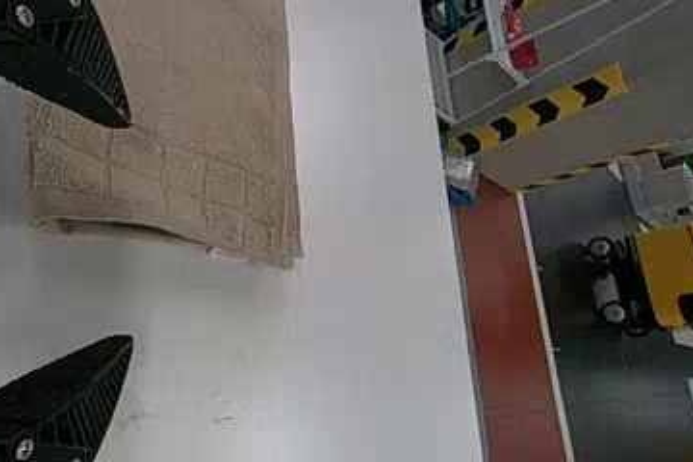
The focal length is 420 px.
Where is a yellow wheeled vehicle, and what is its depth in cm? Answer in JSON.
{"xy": [645, 293], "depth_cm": 314.0}
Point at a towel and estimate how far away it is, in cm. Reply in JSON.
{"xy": [187, 178], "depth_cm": 24.4}
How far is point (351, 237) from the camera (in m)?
0.339
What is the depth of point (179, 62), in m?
0.267
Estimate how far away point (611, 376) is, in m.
3.013
